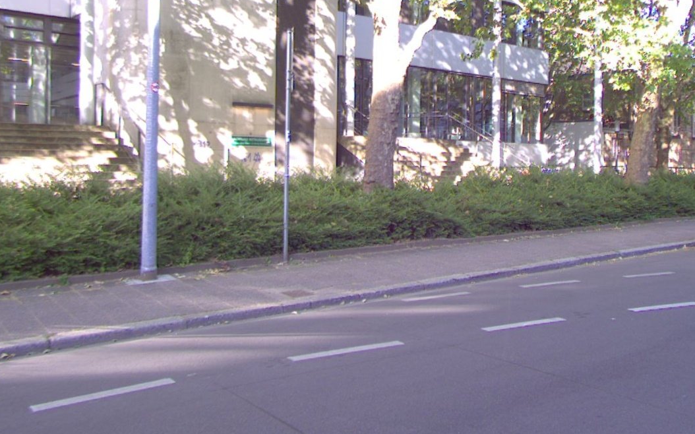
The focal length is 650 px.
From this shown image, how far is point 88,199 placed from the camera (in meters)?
8.65

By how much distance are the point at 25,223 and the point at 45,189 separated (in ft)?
2.90

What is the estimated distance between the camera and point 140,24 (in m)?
16.4

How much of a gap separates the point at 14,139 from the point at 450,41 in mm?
19814

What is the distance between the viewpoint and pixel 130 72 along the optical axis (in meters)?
16.5

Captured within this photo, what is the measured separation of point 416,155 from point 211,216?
12.7 meters

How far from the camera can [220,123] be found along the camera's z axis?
1753 cm

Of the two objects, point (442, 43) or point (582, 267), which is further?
point (442, 43)

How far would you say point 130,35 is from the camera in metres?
16.5

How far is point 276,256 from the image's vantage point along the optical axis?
31.0ft

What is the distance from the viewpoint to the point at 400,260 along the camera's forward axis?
976 centimetres

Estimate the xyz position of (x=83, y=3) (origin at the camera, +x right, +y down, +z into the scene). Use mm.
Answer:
(-6518, -5075, 16117)

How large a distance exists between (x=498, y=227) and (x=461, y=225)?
3.19 feet

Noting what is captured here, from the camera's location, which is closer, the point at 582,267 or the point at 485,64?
the point at 582,267

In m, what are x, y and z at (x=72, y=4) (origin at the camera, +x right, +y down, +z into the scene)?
(-8.13, -6.05, 19.29)

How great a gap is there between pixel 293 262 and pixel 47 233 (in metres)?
3.15

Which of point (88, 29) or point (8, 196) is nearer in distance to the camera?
point (8, 196)

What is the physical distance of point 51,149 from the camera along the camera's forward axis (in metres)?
14.6

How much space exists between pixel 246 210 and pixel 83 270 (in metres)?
2.48

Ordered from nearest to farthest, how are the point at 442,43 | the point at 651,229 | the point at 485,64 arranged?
1. the point at 651,229
2. the point at 442,43
3. the point at 485,64

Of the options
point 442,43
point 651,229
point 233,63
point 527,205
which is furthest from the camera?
point 442,43

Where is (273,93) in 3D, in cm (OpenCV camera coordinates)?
(-209, -334, 1840)

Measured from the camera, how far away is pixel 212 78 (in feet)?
56.7
